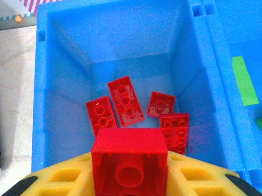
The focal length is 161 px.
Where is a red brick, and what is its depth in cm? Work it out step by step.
Location: (129, 151)
Edges: (92, 161), (166, 161)
Span in pixels = 166 - 92 = 74 px
Real span ≈ 3.1 cm
Distance from the camera = focal length * real span / span in pixels = 161 * 3.1 / 74 = 6.7 cm
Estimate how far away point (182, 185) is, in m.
0.057
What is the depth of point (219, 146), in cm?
11.7
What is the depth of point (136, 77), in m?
0.242
